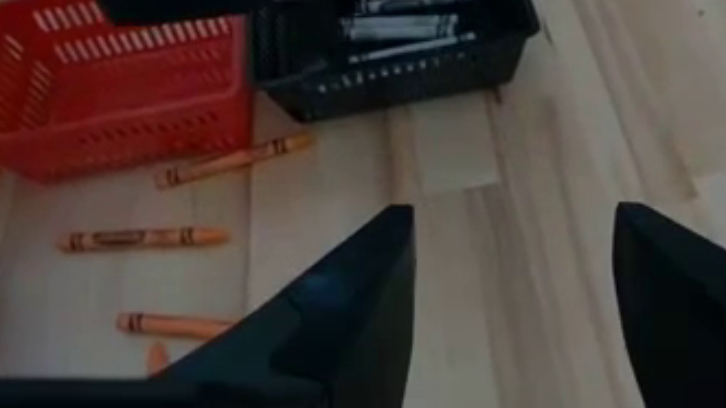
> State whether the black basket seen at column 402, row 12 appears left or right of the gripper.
Measured against the claw, the black basket seen at column 402, row 12 lies left.
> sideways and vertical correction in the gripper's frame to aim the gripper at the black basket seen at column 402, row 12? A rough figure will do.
To line the gripper up with the black basket seen at column 402, row 12 in its own frame, it should move 2 inches to the left and 2 inches down.
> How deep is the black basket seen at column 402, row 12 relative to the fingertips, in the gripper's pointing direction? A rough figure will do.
Only counting the approach direction, the black basket seen at column 402, row 12 is forward of the fingertip plane by 14 inches.
